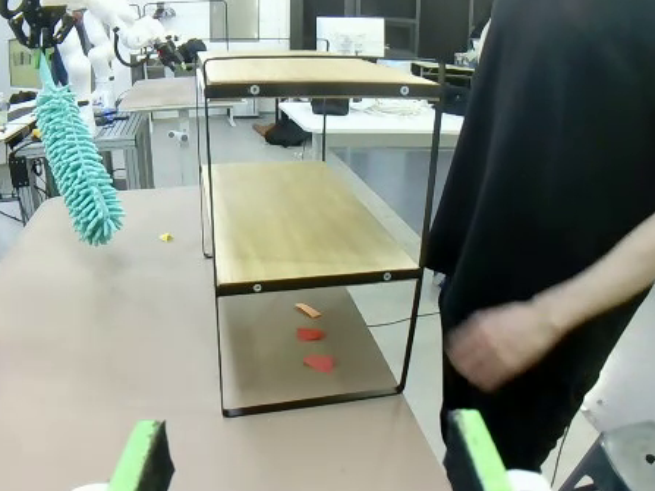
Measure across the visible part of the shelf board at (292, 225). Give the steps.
True size ≈ 18.8 cm
Edges: (215, 230), (377, 220)
Size in the image = √((377 − 215)² + (230 − 220)²) = 162 px
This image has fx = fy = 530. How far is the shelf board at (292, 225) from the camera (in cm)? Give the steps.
Distance from the camera = focal length × true size / size in the image = 530 × 18.8 / 162 = 61.5 cm
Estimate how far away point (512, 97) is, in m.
0.549
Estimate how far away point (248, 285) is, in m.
0.499
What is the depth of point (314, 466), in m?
0.473
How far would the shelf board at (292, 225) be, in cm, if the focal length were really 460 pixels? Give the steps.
Distance from the camera = focal length × true size / size in the image = 460 × 18.8 / 162 = 53.4 cm
